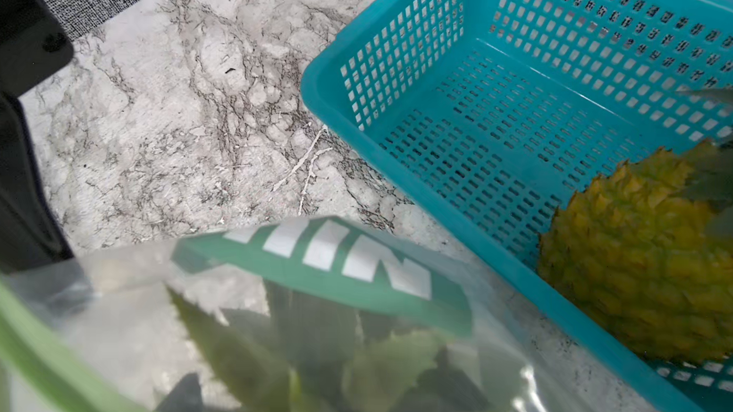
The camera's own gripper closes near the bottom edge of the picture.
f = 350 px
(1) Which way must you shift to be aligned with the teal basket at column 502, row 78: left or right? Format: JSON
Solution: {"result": "right"}
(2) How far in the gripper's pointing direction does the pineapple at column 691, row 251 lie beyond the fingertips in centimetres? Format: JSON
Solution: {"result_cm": 7.5}
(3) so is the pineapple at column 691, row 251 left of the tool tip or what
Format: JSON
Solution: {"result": false}
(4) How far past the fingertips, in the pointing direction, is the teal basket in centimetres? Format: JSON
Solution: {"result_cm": 33.8}
